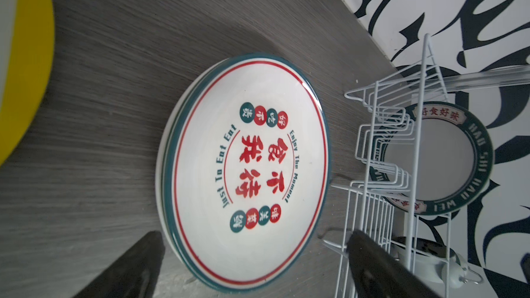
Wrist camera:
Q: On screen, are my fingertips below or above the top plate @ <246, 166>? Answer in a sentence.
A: In the image, the fingertips are below the top plate @ <246, 166>.
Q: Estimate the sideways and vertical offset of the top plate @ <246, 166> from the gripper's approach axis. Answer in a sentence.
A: Go 0.4 cm to the left and 2.7 cm down.
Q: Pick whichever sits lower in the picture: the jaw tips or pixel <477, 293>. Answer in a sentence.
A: In the picture, pixel <477, 293> appears lower than the jaw tips.
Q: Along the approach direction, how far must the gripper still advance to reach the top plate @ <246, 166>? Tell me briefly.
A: Roughly 9.4 cm ahead of the tips.
